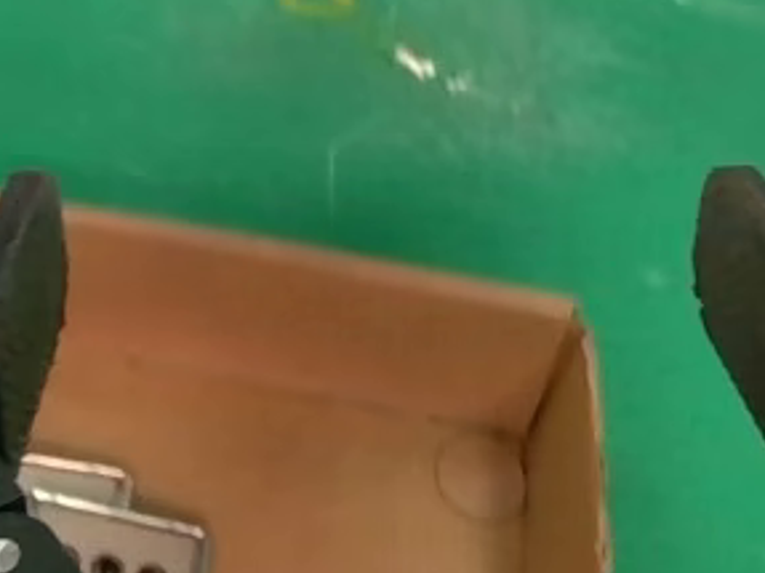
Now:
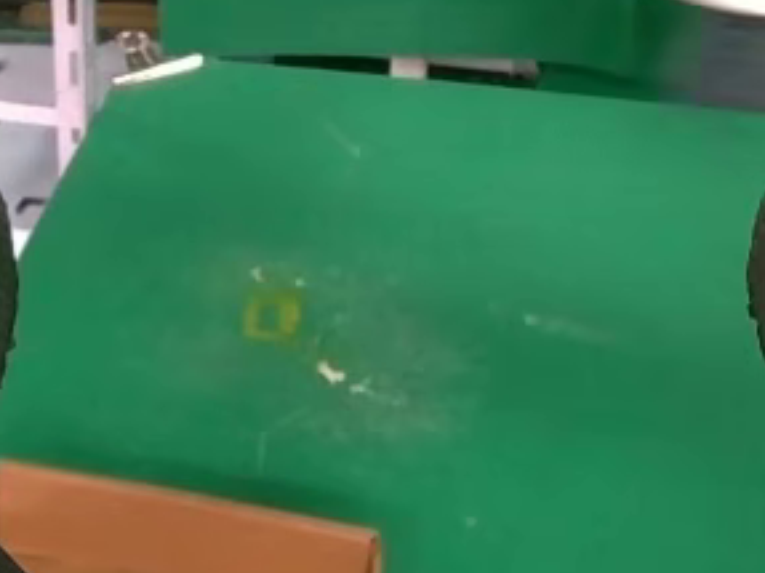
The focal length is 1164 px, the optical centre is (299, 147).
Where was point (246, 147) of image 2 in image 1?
out of view
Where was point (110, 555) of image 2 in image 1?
[118, 335]
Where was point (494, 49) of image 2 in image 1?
out of view
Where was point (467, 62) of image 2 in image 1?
out of view
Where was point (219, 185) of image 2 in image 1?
out of view
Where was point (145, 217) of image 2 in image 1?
out of view
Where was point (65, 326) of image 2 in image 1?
out of view
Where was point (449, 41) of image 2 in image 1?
out of view
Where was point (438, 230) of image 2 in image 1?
out of view
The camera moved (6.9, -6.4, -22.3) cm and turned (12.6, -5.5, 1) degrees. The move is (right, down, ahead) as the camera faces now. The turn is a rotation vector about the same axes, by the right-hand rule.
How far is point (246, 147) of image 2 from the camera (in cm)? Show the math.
Match in image 1: out of view, so can't triangulate
Depth: about 84.0 cm
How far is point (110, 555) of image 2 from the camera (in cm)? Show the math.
Match in image 1: (118, 335)
Lens distortion: small
With the camera's turn undone = (118, 335) rotated by (-12.6, 5.5, -1) degrees = (230, 611)
Parallax in x = 230 - 110 = 120 px
Pixels from centre = 230 - 299 = -69 px
Depth = (focal length * move right - pixels from centre * move ahead) / parallax = (1164 * 6.9 - (-69) * (-22.3)) / 120 = (8031.6 - 1538.7) / 120 = 6492.9 / 120 = 54.1 cm
